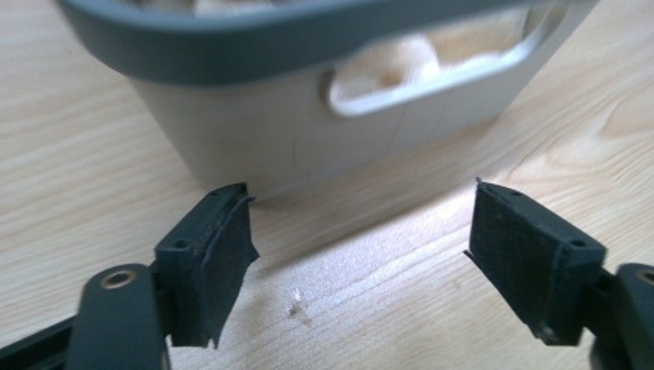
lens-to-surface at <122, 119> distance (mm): 161
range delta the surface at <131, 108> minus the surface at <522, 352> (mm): 41
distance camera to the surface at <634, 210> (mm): 156
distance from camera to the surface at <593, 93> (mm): 195
